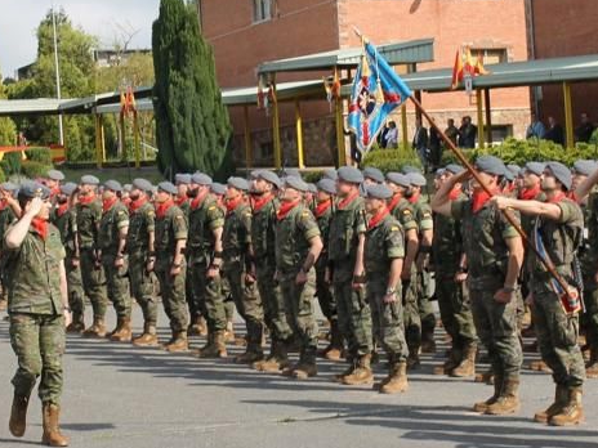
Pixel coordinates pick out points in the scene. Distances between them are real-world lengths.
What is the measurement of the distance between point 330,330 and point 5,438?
628 cm

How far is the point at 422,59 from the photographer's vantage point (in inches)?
1589

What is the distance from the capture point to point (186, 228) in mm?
17840

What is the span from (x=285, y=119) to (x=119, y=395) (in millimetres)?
44754

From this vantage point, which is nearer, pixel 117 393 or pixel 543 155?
pixel 117 393

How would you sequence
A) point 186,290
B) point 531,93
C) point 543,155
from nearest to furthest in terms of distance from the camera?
point 186,290 < point 543,155 < point 531,93

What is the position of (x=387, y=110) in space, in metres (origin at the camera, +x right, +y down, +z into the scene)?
(0.87, -1.12, 15.19)

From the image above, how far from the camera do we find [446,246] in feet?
51.3

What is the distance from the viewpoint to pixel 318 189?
53.3 ft

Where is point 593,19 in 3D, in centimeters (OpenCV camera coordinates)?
(884, -614, 4661)

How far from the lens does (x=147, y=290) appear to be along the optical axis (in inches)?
737

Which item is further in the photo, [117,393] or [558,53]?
[558,53]

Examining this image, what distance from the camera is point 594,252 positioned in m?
12.9

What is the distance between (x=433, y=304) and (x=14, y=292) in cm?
1310

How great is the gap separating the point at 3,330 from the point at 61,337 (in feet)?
32.7

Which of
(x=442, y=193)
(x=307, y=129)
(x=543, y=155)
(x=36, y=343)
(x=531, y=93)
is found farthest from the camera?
(x=307, y=129)

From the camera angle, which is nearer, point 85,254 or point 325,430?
point 325,430

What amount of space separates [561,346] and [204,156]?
36.5 m

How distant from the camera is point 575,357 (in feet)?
37.9

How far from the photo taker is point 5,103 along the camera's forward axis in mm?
65706

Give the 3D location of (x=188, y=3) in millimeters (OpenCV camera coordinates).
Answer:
(-3538, -7099, 49325)

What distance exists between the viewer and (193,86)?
156 ft

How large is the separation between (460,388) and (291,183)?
123 inches
